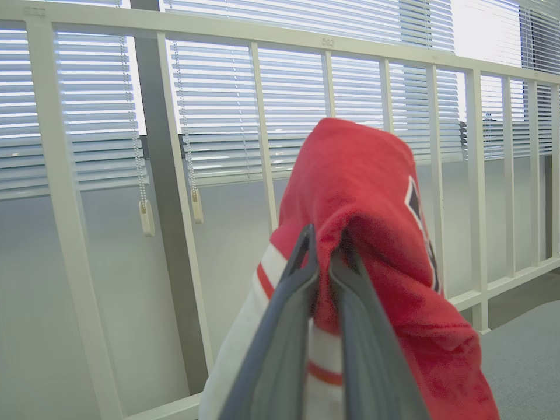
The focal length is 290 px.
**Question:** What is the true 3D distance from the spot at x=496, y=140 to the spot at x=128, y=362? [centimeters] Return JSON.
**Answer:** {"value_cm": 148.2}

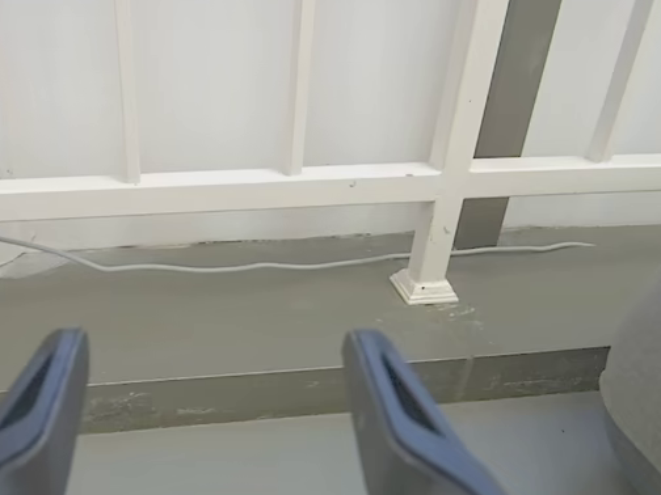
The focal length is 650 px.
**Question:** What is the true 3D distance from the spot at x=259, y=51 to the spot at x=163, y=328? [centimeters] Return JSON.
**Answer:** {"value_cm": 41.4}

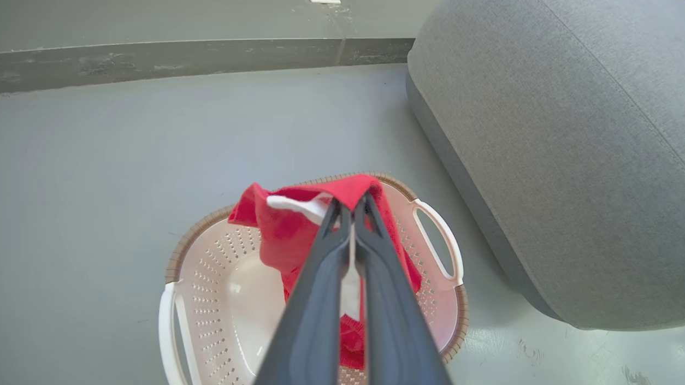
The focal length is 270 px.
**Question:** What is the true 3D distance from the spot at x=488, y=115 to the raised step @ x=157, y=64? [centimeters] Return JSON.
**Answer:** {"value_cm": 52.6}

